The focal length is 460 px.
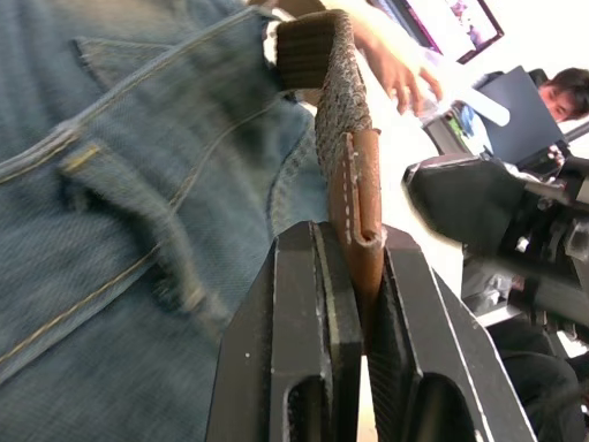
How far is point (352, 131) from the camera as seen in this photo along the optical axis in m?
0.08

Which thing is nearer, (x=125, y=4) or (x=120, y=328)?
(x=120, y=328)

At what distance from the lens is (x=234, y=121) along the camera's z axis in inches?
8.19

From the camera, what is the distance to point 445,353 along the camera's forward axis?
0.197ft

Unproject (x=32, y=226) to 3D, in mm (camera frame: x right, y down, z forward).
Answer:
(-67, 1, 119)

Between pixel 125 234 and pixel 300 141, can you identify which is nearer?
pixel 125 234

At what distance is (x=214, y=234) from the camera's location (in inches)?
6.58

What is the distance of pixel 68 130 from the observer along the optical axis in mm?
136

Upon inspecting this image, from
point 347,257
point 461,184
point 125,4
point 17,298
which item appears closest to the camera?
point 347,257

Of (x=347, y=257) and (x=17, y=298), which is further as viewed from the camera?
(x=17, y=298)

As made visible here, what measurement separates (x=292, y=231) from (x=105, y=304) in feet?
0.23

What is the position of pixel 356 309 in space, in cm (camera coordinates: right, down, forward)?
(1.0, 1.4, 7.3)

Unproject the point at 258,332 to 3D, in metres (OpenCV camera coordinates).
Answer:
(-0.005, 0.015, 0.063)

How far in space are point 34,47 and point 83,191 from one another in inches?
2.37

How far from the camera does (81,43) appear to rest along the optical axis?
0.18 m

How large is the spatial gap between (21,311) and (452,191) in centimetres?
12.5

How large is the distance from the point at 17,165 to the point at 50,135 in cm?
1.5

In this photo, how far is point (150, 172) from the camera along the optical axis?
0.505 ft

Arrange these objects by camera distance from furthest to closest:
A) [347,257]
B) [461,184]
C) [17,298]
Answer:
[461,184], [17,298], [347,257]

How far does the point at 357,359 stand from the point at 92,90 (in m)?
0.15

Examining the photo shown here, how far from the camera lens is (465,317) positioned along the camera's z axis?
0.07m

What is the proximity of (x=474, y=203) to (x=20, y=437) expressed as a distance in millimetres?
141

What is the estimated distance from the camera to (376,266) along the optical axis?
7.0cm
